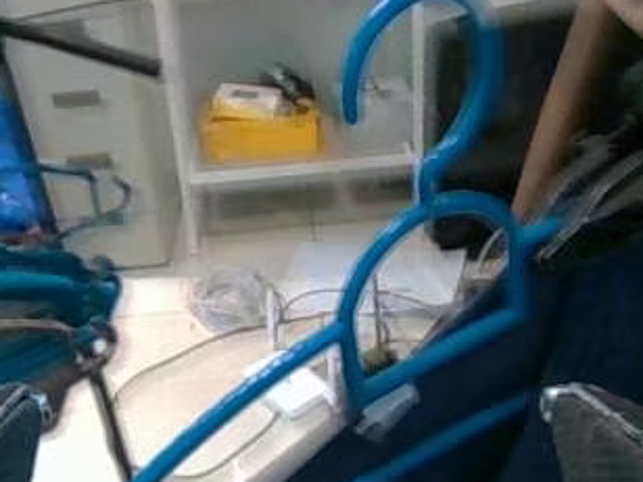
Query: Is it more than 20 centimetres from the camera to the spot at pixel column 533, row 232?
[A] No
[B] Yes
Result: B
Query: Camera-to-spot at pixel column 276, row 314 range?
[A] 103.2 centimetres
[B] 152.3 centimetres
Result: B
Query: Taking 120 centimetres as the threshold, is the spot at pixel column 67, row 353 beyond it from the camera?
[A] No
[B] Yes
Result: A
